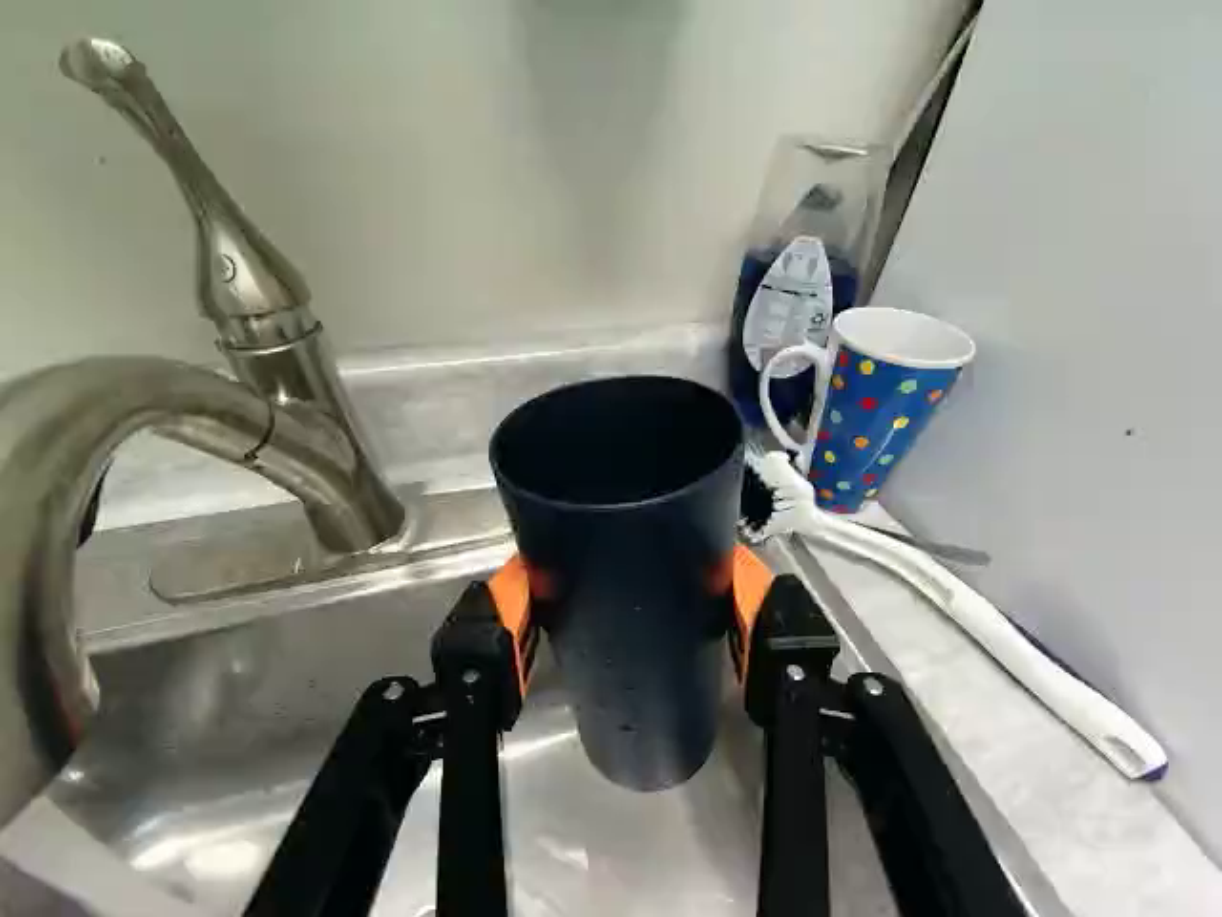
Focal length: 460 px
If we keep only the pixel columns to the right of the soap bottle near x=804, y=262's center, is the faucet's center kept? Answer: no
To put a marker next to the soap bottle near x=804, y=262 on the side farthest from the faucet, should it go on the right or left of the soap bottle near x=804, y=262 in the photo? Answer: right
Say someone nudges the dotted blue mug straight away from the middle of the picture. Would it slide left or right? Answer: right
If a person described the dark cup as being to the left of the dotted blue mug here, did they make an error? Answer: no
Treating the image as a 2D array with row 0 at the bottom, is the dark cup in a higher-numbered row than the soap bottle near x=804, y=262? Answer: no
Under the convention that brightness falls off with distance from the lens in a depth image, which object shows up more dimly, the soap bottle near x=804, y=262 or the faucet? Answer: the soap bottle
